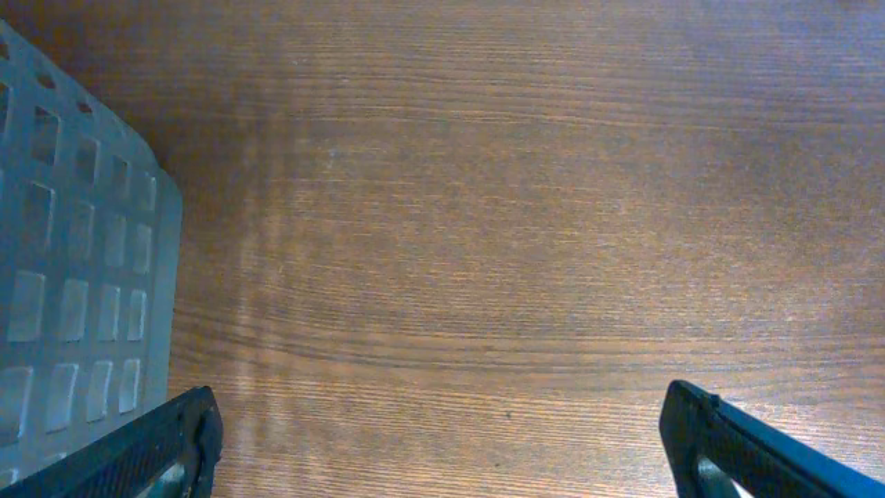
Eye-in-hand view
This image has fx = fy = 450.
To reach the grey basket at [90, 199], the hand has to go left.
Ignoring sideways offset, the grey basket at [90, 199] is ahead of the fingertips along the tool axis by 13 cm.
